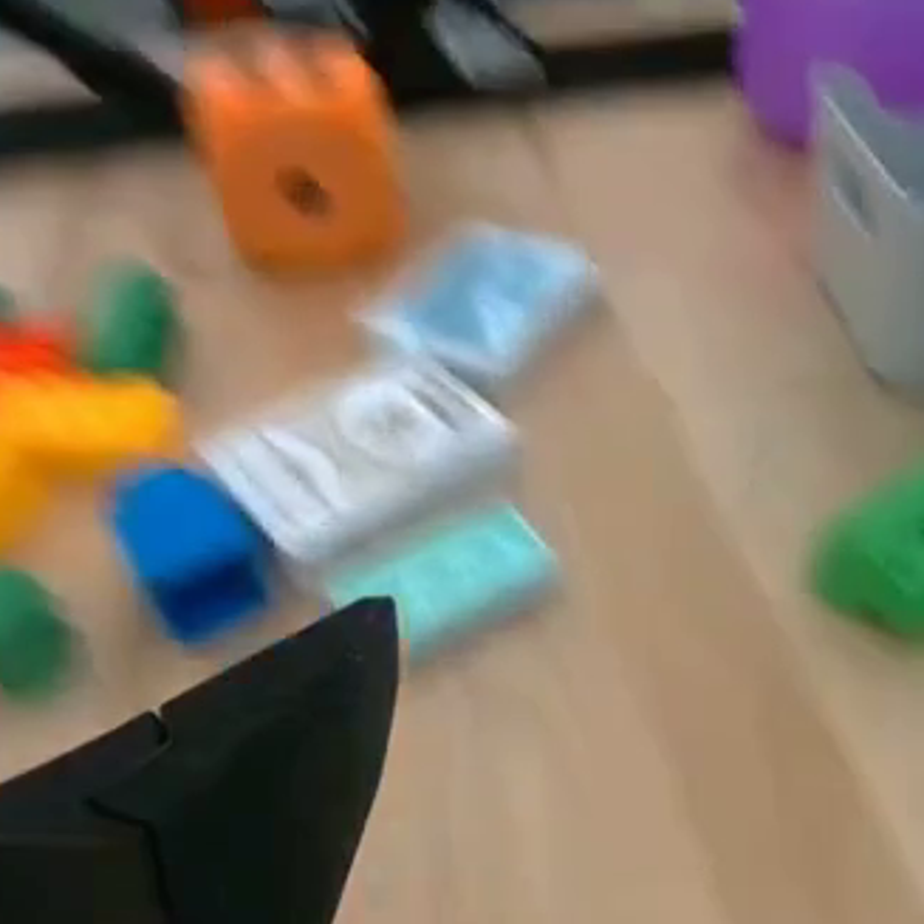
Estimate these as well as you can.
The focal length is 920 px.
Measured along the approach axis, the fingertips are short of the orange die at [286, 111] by 32 centimetres.
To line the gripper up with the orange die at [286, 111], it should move 14 centimetres left and 6 centimetres up.
